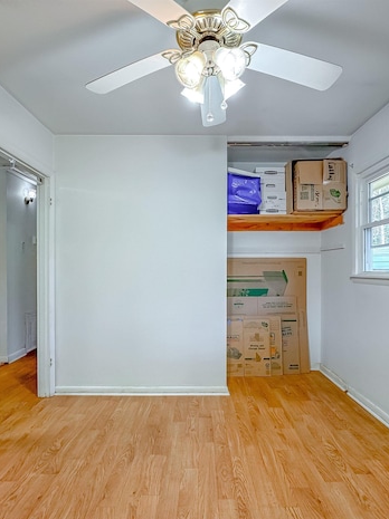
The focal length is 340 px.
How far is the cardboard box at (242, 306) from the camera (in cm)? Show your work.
Opposite edges: (227, 306), (257, 306)
Physical size ≈ 33.5 cm
Apparent size = 257 − 227 = 30 px
Depth = focal length × physical size / apparent size = 340 × 33.5 / 30 = 379.7 cm
